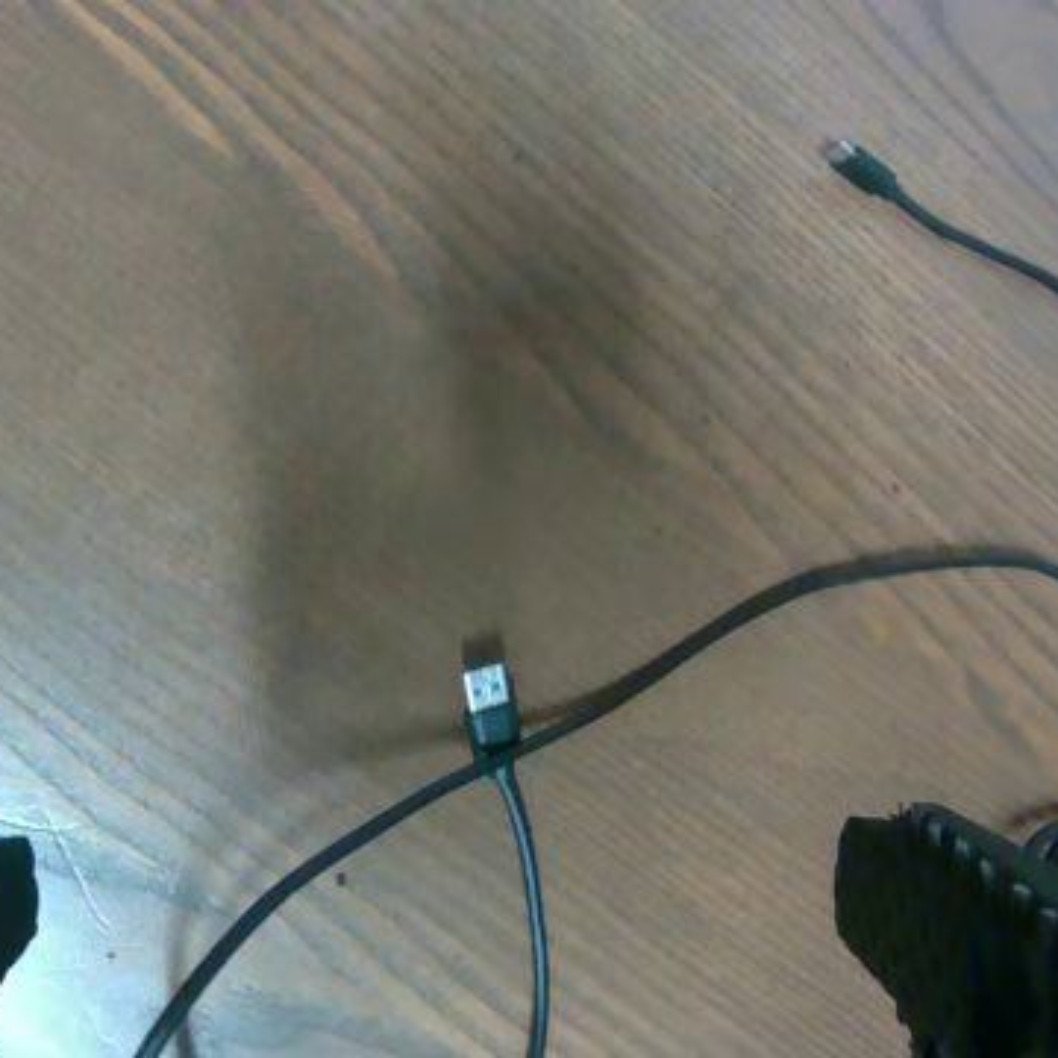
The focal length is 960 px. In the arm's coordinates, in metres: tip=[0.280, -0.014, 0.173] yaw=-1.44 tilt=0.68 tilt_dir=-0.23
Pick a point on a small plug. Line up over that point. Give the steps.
Small plug: pixel (853, 163)
Where the gripper would land: (248, 753)
Offset right in the image ≈ 0.210 m
Offset up in the image ≈ 0.212 m
Image right, in the arm's axes = (cos(yaw), sin(yaw)) = (cos(-1.44), sin(-1.44)) = (0.130, -0.991)
Image up, in the arm's axes = (-sin(yaw), cos(yaw)) = (0.991, 0.130)
Move = offset right × image right + offset up × image up = 0.210 × (0.130, -0.991) + 0.212 × (0.991, 0.130) = (0.237, -0.181) m
New position = tip + move = (0.280, -0.014) + (0.237, -0.181) = (0.517, -0.195) m
Length of the move = √(0.237² + (-0.181)²) = 0.298 m
Lined up to begin with (within 0.02 m)? 0.298 ≥ 0.02, so no
